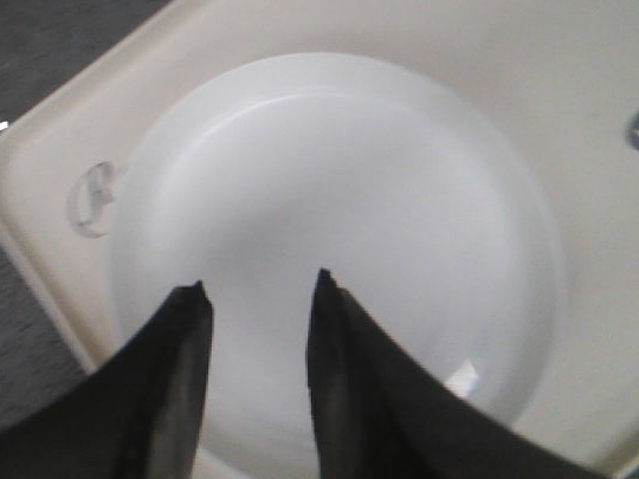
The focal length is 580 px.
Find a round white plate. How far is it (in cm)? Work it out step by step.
Location: (301, 163)
Edge pixels: (123, 336), (537, 186)
Size in pixels = √((537 − 123)² + (336 − 186)²) = 440 px
Physical size ≈ 19.0 cm
Distance = focal length × physical size ÷ size in pixels = 580 × 19.0 ÷ 440 = 25.0 cm
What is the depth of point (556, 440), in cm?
22.7
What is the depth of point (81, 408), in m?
0.074
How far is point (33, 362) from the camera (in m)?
0.263
